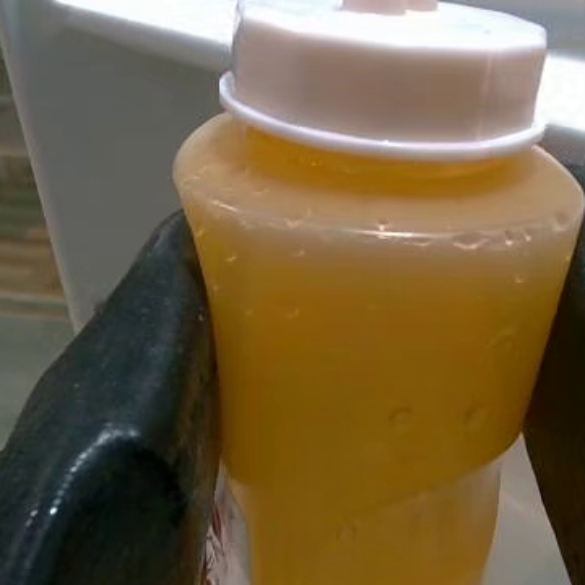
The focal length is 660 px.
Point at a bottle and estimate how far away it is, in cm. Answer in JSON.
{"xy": [382, 221], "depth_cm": 5.9}
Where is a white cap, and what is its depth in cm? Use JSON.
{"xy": [379, 70], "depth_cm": 5.8}
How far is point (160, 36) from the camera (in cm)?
20.4
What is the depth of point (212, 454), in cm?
7.1
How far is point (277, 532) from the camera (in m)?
0.082
